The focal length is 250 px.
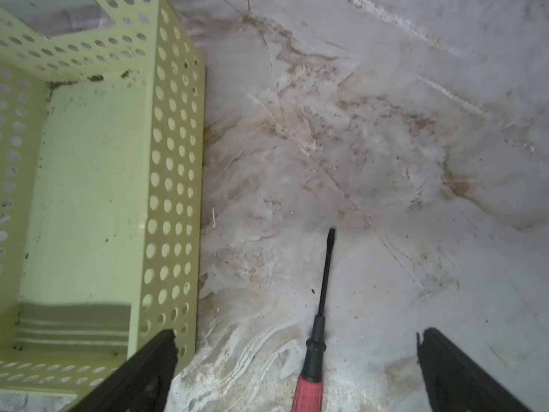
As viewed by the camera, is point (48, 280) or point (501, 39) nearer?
point (501, 39)

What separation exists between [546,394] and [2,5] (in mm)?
497

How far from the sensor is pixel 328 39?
23.5cm

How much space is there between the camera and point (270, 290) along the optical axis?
0.722 ft

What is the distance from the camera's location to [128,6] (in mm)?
209

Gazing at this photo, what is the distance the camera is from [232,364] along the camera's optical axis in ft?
0.723

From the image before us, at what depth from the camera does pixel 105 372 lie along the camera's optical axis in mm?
219

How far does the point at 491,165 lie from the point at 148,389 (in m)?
0.254

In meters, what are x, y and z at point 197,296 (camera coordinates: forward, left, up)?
(0.235, 0.067, -0.076)

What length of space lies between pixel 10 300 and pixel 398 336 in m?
0.360

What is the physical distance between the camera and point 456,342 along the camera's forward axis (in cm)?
18.0

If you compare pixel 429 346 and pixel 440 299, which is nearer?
pixel 429 346

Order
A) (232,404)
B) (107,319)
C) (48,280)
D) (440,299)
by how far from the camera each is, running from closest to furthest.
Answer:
1. (440,299)
2. (232,404)
3. (107,319)
4. (48,280)

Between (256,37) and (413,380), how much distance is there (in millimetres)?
318

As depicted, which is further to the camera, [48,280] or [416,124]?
[48,280]

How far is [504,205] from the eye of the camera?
181 millimetres

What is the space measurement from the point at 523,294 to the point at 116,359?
337 mm

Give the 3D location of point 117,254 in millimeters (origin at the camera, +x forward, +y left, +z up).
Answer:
(258, 148, -43)

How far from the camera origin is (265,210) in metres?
0.230

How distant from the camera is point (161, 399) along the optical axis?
0.294ft

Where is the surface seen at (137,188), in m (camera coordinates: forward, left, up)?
(0.262, 0.133, 0.016)

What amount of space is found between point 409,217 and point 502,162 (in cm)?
8.6

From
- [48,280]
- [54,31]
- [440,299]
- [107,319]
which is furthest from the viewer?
[54,31]
